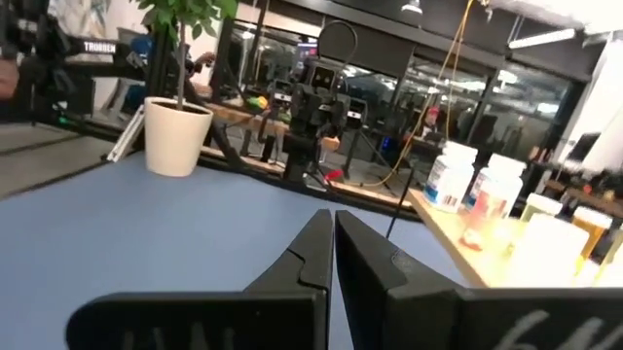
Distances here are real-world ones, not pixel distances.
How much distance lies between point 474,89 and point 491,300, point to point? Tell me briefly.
494.6 centimetres

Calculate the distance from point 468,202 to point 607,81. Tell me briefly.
Approximately 490.4 centimetres.

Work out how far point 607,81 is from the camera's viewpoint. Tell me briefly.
About 381.1 centimetres.

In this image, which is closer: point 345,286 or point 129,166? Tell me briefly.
point 345,286

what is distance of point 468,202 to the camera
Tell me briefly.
Roughly 43.9 centimetres.

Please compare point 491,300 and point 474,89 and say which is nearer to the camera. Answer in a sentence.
It's point 491,300.

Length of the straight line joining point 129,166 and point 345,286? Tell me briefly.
Close to 66.5 centimetres.

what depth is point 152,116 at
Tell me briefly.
Close to 60.2 centimetres.

